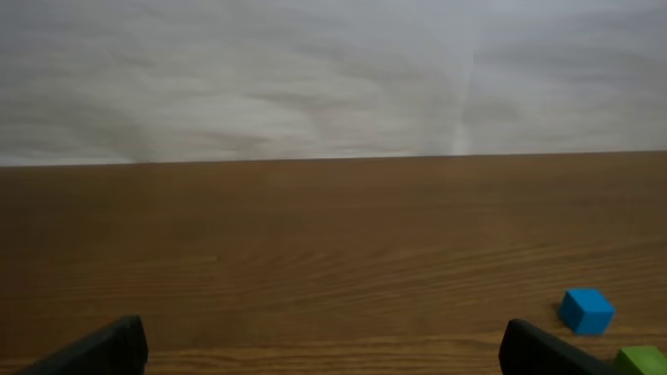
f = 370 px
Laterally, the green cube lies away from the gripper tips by 0.219 m to the right.
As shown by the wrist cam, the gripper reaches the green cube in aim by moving down.
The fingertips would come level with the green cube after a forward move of 0.124 m.
